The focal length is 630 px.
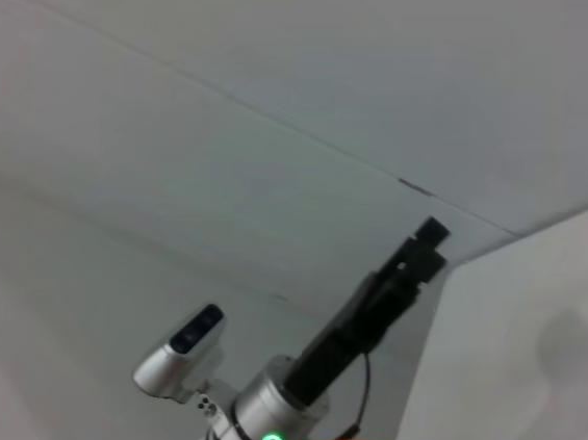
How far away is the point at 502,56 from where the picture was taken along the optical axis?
0.543 metres

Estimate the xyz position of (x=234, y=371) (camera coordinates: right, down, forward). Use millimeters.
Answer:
(-100, 256, 1071)

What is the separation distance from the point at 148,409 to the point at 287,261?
1.025 feet

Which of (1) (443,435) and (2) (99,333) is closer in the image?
(1) (443,435)

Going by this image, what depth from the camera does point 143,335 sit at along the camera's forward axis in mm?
1048

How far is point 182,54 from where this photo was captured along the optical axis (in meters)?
0.693

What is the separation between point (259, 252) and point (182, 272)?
189 millimetres

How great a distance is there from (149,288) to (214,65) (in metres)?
0.523

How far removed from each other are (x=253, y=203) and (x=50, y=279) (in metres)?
0.383

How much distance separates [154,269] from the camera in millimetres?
1118

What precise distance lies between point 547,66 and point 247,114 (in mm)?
347

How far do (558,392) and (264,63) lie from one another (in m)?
0.425

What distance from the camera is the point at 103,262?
42.95 inches

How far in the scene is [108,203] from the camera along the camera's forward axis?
3.416 feet

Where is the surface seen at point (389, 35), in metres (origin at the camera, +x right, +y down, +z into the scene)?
(0.087, -0.167, 0.568)

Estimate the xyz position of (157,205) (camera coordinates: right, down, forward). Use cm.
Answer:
(-21.4, -2.3, 99.7)

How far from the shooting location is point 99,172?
3.176 feet

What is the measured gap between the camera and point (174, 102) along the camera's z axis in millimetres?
776

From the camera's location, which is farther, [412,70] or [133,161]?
[133,161]

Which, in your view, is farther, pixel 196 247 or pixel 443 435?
pixel 196 247

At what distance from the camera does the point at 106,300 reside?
1059 millimetres
